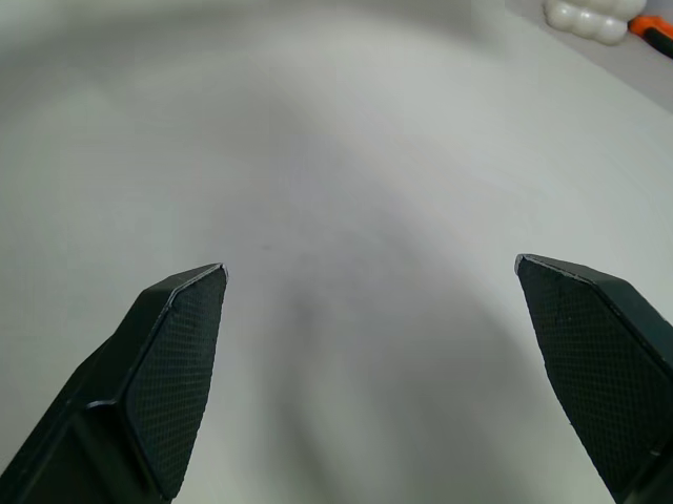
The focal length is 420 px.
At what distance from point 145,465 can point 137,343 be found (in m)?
0.02

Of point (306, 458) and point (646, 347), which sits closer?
point (646, 347)

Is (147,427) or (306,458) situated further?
(306,458)

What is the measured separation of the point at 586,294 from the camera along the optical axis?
0.07m

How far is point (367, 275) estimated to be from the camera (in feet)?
0.56

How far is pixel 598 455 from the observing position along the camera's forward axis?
0.228 ft

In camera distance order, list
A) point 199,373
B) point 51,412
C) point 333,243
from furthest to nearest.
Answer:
point 333,243 → point 199,373 → point 51,412

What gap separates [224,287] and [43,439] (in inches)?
2.16

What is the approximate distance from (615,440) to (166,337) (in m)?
0.07

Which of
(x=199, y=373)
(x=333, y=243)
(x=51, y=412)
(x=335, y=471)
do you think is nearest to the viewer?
(x=51, y=412)

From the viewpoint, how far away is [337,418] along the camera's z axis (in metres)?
0.14

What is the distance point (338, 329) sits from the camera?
0.505 feet

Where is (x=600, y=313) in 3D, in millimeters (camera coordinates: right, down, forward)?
(45, 10, 69)

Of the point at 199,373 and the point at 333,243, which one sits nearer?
the point at 199,373

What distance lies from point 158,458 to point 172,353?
0.053ft

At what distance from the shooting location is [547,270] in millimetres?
88

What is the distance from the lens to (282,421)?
0.13 metres

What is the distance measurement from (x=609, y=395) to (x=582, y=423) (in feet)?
0.04

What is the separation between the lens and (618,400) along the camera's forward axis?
0.07m

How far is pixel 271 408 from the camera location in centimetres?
13.3

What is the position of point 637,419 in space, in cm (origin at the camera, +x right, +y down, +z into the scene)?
(4.5, 2.5, 6.1)

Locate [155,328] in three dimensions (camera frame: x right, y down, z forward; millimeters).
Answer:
(-28, 12, 66)

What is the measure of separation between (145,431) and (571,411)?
7.5 cm
